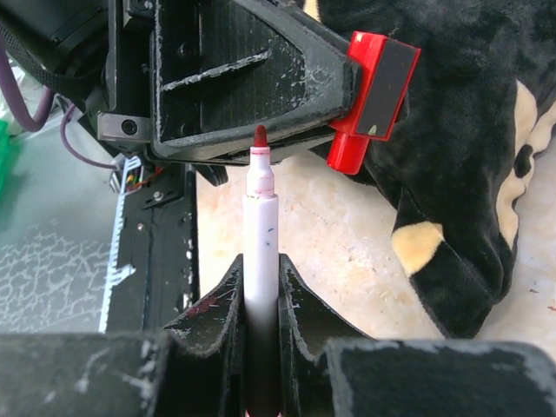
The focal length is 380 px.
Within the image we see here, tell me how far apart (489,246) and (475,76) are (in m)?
0.12

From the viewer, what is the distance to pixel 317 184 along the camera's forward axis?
1.475ft

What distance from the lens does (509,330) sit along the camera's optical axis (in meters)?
0.29

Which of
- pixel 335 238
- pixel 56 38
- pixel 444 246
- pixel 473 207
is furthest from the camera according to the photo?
pixel 335 238

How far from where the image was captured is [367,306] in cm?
34.8

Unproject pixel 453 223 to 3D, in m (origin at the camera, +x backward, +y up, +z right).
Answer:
(-0.285, -0.012, 0.133)

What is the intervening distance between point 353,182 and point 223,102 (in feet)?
1.04

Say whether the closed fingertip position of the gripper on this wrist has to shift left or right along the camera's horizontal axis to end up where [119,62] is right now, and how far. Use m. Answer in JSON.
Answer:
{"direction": "left", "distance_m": 0.056}

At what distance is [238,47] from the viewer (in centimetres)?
12.3

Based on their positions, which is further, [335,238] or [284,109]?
[335,238]

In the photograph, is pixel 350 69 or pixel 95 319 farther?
pixel 95 319

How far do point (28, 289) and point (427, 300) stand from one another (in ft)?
1.77

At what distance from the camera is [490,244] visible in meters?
0.28

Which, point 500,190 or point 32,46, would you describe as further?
point 500,190

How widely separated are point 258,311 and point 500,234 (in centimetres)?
26.5

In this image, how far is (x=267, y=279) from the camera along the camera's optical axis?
99 mm

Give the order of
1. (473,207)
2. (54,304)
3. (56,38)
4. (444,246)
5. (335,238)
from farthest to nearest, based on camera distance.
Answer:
(54,304)
(335,238)
(444,246)
(473,207)
(56,38)

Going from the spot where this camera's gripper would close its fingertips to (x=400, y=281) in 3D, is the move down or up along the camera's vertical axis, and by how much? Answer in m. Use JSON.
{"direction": "down", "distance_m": 0.047}

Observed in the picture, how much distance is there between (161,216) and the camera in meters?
0.52

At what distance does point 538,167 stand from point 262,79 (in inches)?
13.95

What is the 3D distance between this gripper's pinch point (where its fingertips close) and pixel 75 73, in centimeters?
15.4

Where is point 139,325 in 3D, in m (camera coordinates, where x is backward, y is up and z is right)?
(-0.426, -0.134, -0.159)

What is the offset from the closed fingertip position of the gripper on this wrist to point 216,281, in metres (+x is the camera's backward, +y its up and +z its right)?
(-0.279, -0.062, -0.065)

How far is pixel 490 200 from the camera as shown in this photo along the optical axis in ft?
0.91

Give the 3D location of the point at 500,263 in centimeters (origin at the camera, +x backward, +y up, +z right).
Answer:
(-27.9, -4.1, 16.6)

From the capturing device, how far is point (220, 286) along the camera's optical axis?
0.11 meters

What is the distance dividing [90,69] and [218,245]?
27.8 cm
